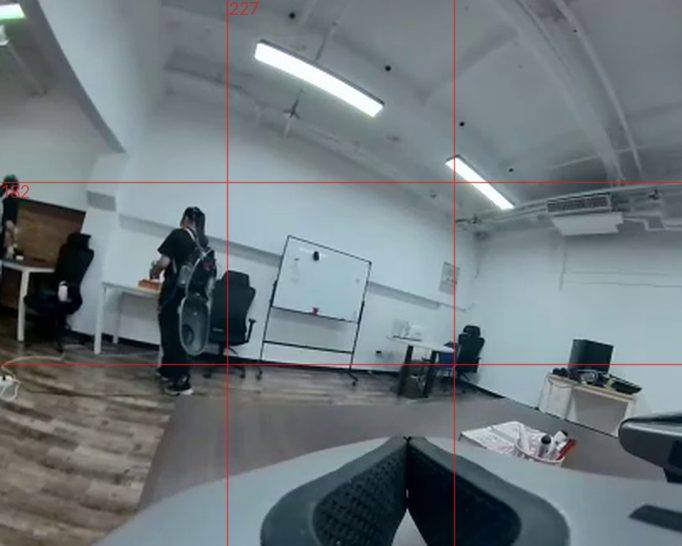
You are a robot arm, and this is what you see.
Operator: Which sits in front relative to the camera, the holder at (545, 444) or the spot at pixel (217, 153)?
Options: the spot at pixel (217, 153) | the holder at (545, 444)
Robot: the holder at (545, 444)
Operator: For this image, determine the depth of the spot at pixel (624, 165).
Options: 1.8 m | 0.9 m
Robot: 1.8 m
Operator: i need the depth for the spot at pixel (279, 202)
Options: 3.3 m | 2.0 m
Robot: 3.3 m
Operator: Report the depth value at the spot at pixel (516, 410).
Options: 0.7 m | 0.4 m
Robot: 0.7 m
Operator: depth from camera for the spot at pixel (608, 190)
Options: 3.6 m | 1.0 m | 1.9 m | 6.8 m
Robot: 1.9 m
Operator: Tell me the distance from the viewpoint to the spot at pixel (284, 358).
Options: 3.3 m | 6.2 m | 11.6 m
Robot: 3.3 m
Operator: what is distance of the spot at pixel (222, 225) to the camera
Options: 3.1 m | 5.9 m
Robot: 3.1 m
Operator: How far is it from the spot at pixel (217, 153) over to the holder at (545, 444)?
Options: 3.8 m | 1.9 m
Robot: 3.8 m
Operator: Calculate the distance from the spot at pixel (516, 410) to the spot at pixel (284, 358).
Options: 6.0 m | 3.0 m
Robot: 3.0 m
